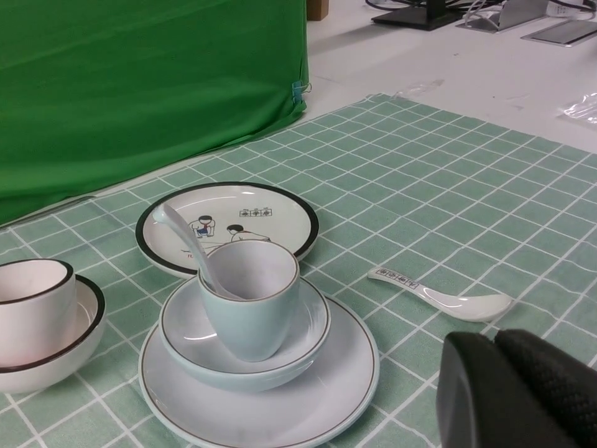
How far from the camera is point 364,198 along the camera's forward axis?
2.218 ft

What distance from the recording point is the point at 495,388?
95 millimetres

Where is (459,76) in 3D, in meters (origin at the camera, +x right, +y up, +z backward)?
(0.303, 0.279, -1.090)

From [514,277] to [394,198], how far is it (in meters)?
0.180

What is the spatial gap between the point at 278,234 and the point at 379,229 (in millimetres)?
112

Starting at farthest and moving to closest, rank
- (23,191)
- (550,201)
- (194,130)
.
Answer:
(194,130) → (550,201) → (23,191)

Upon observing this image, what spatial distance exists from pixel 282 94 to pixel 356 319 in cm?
49.4

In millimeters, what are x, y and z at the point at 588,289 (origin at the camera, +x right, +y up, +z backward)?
(267, -60, -536)

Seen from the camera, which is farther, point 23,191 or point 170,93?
point 170,93

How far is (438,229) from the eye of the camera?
24.38 inches

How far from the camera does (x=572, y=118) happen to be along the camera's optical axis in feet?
2.990

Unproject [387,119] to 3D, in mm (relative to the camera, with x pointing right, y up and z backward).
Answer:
(139, 166, -899)

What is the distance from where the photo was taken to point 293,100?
887 mm

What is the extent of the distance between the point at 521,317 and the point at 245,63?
0.497 meters

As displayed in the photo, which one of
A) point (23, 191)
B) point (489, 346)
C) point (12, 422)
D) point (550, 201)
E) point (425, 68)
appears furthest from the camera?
point (425, 68)

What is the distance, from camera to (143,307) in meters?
0.494

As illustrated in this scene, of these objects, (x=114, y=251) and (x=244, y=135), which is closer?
(x=114, y=251)

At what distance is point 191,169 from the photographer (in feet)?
2.409

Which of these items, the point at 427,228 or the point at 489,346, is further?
the point at 427,228

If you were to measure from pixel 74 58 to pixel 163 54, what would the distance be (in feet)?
0.375

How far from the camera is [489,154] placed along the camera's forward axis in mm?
791

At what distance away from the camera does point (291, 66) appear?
859 mm

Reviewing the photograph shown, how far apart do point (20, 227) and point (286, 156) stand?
1.148 feet
